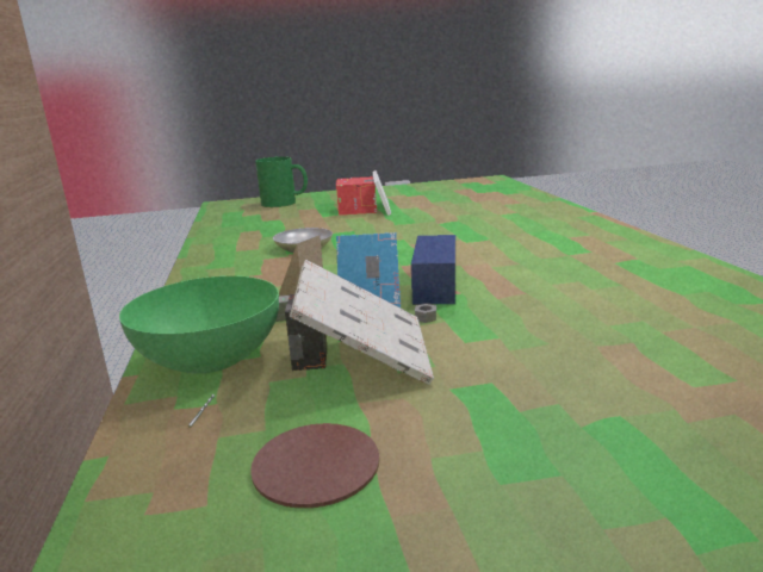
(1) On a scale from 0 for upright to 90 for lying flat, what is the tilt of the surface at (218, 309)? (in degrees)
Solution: 35
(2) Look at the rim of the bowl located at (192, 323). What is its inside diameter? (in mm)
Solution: 163
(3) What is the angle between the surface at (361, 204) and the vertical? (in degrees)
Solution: 0
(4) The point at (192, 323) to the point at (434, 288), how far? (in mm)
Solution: 302
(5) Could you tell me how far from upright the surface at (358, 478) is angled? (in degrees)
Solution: 89
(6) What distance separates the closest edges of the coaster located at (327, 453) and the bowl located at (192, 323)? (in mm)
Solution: 119
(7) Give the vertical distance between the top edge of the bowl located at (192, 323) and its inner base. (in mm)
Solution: 63
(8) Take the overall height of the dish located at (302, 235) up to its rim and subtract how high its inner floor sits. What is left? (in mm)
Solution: 19
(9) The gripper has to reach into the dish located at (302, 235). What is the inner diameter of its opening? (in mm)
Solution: 103
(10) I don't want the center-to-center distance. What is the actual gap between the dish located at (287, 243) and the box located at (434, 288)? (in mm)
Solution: 204
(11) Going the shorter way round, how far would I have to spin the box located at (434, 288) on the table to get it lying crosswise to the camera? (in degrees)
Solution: 83
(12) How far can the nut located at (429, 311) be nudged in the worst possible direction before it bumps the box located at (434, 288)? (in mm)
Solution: 29
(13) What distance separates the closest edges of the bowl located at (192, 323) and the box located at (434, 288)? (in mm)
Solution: 181
